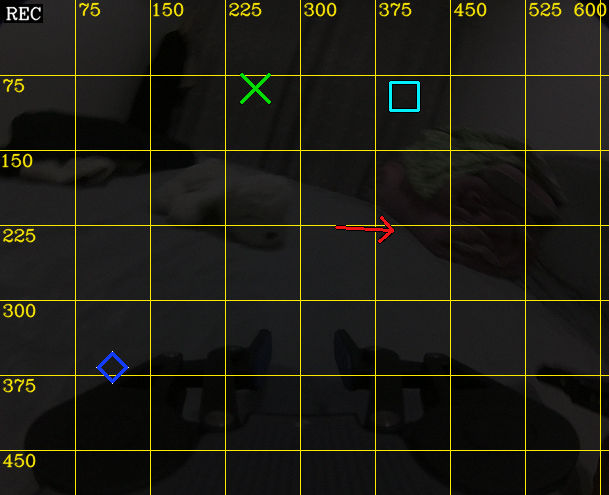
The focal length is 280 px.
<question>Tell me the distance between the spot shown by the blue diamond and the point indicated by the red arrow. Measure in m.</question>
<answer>0.91 m</answer>
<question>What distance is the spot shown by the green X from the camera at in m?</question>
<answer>1.89 m</answer>
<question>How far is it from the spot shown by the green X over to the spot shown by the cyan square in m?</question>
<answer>1.21 m</answer>
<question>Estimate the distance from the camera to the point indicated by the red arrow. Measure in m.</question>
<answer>0.93 m</answer>
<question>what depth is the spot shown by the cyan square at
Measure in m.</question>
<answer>1.92 m</answer>
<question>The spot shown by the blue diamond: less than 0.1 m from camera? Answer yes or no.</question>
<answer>No</answer>
